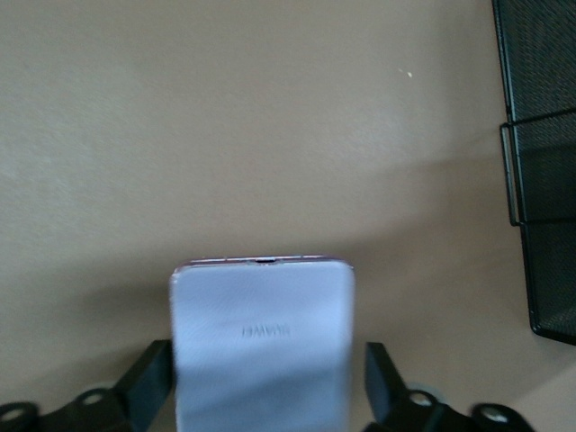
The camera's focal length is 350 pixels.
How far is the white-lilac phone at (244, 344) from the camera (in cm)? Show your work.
Physical size ≈ 7.3 cm
Edge pixels: (173, 344), (351, 344)
Size in pixels = 351 - 173 = 178 px
Depth = focal length * physical size / size in pixels = 350 * 7.3 / 178 = 14.4 cm
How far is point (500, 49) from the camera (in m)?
0.300
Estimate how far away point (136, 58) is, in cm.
18.0
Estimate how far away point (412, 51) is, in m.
0.259
